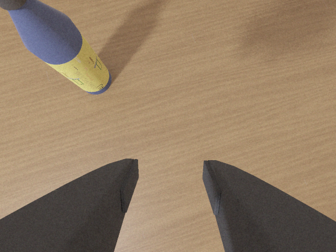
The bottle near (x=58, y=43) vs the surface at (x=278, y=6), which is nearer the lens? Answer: Closer: the bottle near (x=58, y=43)
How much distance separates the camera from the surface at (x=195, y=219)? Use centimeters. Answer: Estimated at 28.6 centimeters.
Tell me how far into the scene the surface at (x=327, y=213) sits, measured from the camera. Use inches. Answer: 11.4 inches.
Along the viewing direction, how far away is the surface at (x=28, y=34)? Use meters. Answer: Roughly 0.168 meters.
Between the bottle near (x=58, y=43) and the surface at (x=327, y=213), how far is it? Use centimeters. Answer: It's about 52.6 centimeters.
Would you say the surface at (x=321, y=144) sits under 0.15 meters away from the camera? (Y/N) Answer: N.
